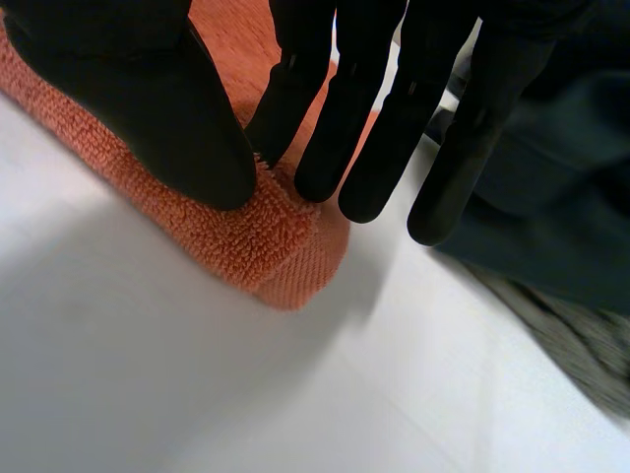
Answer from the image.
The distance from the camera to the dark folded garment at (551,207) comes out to 174 mm.
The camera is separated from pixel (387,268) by 186 mm.
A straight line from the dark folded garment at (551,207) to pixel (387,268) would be 79 mm long.
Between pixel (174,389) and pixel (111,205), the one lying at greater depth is pixel (111,205).
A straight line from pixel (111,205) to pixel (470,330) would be 169 mm long.
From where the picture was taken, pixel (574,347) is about 217 mm away.
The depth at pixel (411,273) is 195 mm.
